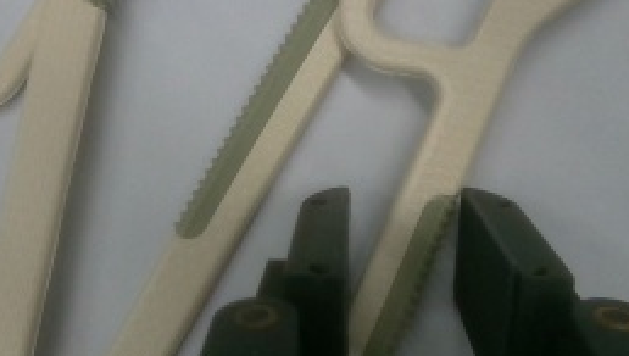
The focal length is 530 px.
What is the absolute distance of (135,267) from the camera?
11.4 centimetres

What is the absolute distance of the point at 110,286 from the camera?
114 millimetres

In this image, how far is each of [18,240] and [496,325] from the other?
9.7 centimetres

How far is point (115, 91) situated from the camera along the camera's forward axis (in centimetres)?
11.7

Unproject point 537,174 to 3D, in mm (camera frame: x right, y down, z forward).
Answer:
(48, -1, 110)

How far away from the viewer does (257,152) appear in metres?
0.112

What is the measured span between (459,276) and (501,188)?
0.024m

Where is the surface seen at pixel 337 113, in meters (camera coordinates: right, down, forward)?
(0.005, -0.014, 0.114)

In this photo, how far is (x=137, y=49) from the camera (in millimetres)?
117

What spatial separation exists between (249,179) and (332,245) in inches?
1.55

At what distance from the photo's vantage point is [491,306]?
0.244ft

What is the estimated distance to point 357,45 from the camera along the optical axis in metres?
0.111

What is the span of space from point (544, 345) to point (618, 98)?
0.068 metres

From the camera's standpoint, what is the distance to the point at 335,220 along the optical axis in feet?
0.274

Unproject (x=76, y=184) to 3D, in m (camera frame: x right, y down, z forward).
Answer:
(-0.050, 0.001, 0.116)

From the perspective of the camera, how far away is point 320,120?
0.114m

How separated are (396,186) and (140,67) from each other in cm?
6.0

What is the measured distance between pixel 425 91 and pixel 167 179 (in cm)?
5.8
